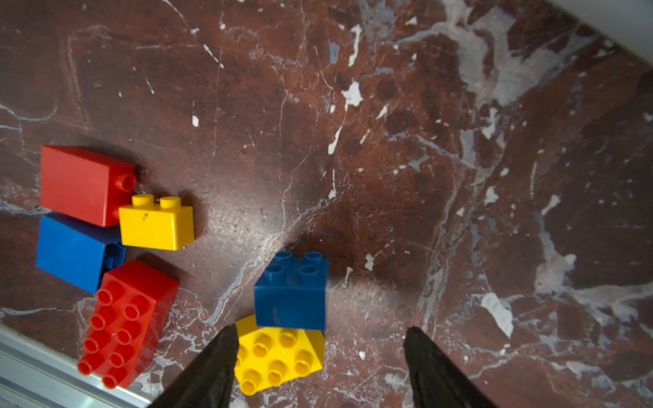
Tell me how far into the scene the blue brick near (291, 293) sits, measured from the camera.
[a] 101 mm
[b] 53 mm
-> a
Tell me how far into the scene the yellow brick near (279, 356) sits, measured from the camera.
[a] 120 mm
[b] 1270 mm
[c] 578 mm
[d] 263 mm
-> a
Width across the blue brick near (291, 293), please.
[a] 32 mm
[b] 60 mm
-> a
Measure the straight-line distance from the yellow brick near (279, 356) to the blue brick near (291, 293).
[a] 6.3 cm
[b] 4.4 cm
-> b
